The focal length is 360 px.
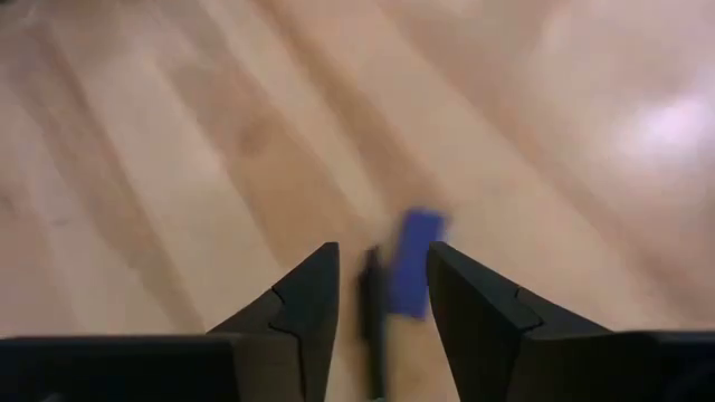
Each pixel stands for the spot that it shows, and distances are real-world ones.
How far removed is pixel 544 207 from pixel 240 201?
0.527 ft

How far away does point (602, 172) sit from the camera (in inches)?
7.81

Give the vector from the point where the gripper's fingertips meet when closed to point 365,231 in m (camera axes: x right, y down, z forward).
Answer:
(-0.005, -0.003, 0.077)

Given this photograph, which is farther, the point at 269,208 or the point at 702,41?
the point at 702,41

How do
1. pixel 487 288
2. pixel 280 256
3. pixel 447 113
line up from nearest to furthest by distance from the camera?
1. pixel 487 288
2. pixel 280 256
3. pixel 447 113

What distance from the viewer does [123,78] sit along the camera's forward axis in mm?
218

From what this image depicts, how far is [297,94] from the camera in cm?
21.4

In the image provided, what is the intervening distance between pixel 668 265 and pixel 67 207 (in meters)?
0.312

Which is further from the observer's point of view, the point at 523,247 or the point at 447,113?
the point at 447,113

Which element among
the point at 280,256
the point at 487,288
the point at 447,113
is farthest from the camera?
the point at 447,113

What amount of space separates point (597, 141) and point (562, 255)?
0.074 metres

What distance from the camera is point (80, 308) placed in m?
0.172

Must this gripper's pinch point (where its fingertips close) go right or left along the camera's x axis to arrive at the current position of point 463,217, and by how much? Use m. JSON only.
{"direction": "right", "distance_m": 0.045}

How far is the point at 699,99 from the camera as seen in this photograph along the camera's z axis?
0.215 m

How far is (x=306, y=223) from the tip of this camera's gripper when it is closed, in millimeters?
86

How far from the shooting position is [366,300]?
0.566 ft

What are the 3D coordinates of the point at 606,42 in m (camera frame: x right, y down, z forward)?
(0.161, -0.101, 0.230)

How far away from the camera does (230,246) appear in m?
0.183

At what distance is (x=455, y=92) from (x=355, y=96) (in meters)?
0.059

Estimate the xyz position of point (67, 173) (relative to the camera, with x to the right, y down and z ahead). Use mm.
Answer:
(-158, -15, 197)

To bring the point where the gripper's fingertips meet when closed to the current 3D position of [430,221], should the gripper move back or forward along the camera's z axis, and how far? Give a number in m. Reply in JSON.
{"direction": "forward", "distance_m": 0.076}

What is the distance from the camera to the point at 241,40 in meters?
0.228

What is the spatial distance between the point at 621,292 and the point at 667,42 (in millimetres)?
170

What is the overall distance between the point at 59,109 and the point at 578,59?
315mm

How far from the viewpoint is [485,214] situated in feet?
0.621

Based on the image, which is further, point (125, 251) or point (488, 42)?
point (488, 42)

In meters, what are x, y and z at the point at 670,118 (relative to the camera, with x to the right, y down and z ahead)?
(0.185, -0.048, 0.210)
